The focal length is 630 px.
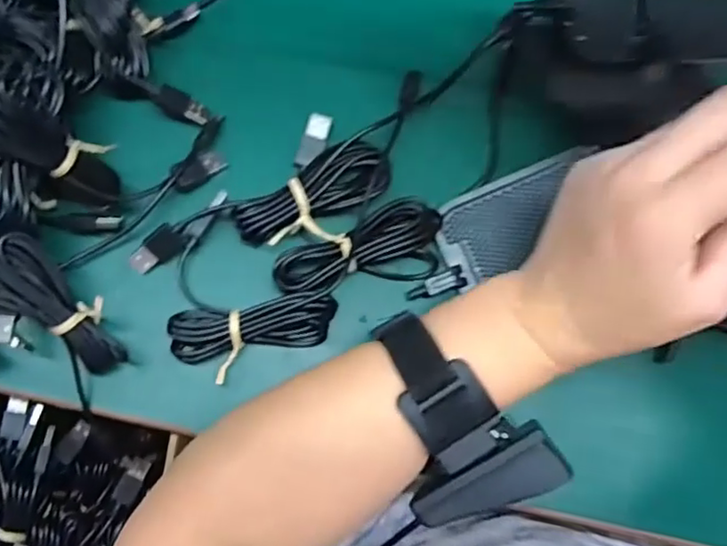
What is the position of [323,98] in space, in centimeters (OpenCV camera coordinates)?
(-2.9, -11.7, 43.5)

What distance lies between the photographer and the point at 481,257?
356mm

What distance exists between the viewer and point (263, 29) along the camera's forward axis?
399 mm

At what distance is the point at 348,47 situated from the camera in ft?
1.43

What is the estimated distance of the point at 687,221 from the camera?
0.779ft

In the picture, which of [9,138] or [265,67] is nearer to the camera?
[9,138]

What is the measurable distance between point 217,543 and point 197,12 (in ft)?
0.96

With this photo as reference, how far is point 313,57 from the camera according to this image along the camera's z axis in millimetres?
425

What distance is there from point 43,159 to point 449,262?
0.721 ft

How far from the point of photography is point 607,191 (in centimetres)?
26.0

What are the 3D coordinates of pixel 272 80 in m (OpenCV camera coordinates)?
(-0.060, -0.124, 0.411)

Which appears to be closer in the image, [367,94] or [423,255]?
[423,255]

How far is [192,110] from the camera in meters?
0.35

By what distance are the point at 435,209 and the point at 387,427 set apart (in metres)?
0.13

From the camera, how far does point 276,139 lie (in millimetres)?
420

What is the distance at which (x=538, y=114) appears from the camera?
38.1cm

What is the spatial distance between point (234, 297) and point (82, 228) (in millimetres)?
92

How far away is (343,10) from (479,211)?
0.17 metres

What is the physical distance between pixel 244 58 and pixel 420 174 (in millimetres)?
135

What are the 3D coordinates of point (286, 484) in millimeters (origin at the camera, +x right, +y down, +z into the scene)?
(-33, 91, 266)

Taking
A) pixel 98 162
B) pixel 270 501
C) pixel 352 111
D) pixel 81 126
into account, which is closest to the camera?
pixel 270 501

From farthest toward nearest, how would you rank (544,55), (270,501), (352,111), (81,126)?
(352,111)
(544,55)
(81,126)
(270,501)

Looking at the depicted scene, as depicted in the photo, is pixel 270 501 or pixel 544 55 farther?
pixel 544 55
